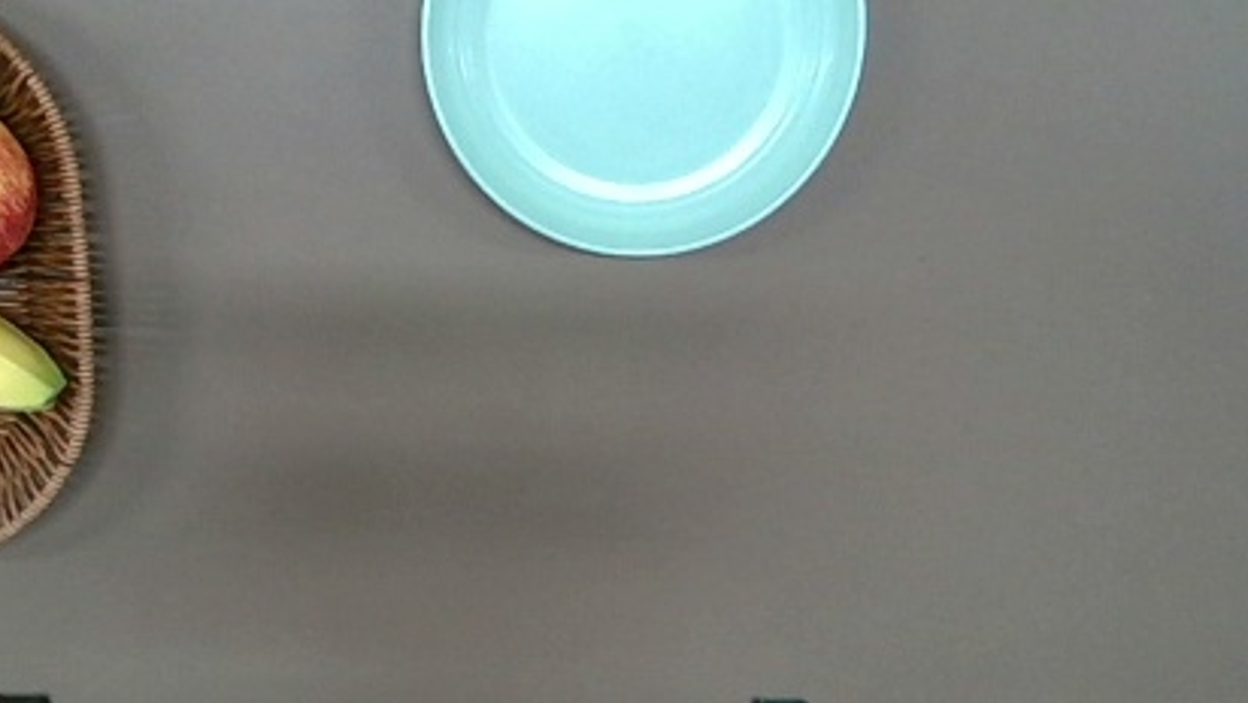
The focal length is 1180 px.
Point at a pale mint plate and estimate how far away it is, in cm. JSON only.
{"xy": [646, 1], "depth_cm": 53.6}
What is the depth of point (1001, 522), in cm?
59.4
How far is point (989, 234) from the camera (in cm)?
56.5
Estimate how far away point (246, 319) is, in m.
0.569
